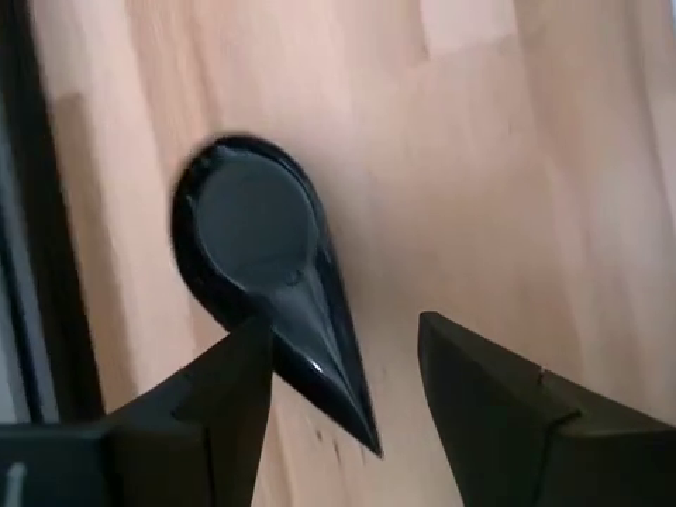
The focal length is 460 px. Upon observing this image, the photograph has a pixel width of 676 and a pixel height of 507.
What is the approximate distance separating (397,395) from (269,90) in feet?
0.314

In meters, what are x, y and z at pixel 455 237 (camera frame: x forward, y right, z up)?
(0.124, 0.031, 0.004)

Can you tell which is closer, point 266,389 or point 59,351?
point 266,389

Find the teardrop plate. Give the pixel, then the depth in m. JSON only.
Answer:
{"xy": [262, 275], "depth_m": 0.128}

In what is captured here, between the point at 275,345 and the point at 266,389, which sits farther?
the point at 275,345

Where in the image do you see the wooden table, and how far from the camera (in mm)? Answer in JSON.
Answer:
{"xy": [530, 183], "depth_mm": 119}

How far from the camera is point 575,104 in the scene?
0.116 metres

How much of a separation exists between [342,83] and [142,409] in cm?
10.1

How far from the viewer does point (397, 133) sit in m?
0.126

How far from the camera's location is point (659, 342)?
0.114 m

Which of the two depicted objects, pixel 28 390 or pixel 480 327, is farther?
pixel 28 390

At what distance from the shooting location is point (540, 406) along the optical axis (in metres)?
0.065

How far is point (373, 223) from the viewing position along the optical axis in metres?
0.129

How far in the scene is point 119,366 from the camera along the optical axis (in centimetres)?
15.1

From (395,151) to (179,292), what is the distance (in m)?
0.080

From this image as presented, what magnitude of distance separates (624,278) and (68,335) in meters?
0.167

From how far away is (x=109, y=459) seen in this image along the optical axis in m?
0.034

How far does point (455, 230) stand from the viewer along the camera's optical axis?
4.88 inches

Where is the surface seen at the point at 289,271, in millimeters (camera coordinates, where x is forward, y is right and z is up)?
(126, -14, -5)
